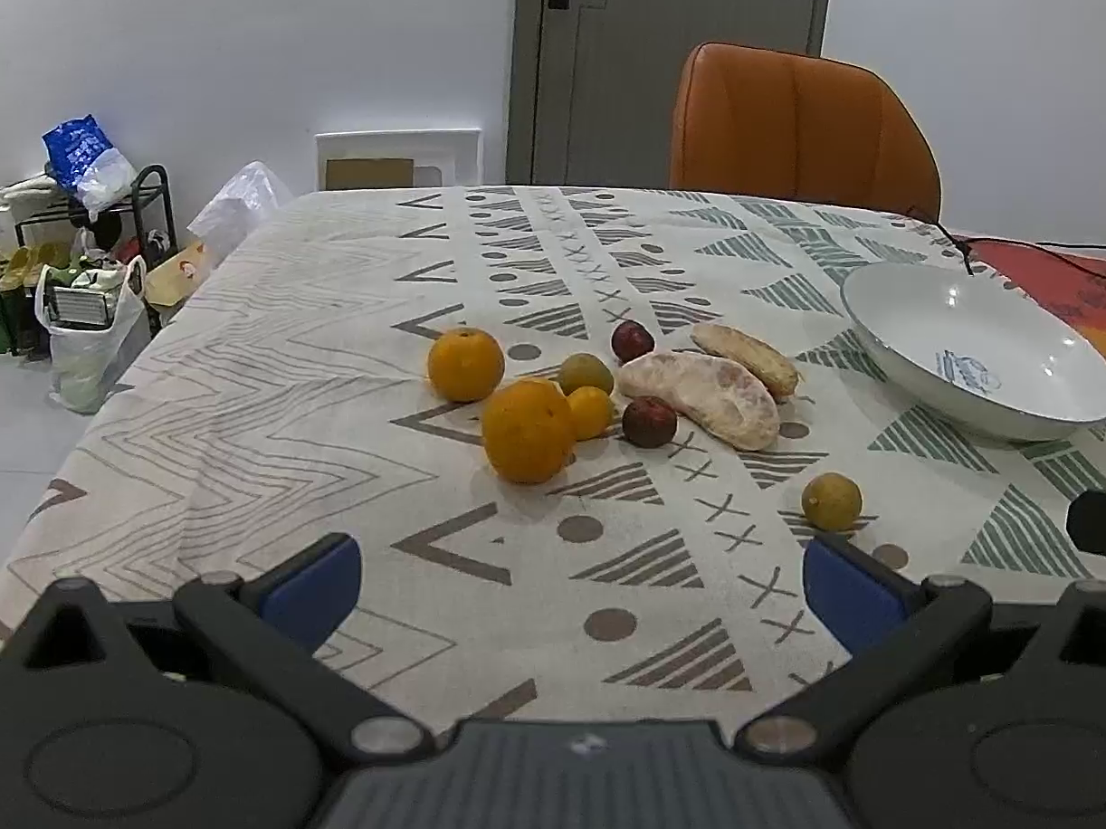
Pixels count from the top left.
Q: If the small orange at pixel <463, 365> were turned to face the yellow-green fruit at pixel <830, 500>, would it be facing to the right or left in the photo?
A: Right
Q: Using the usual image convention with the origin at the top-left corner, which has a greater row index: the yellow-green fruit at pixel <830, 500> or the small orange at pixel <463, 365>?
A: The yellow-green fruit
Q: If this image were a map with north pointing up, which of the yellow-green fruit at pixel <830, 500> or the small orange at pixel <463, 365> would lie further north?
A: The small orange
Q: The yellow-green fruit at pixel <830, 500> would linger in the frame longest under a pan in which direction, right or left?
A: Right
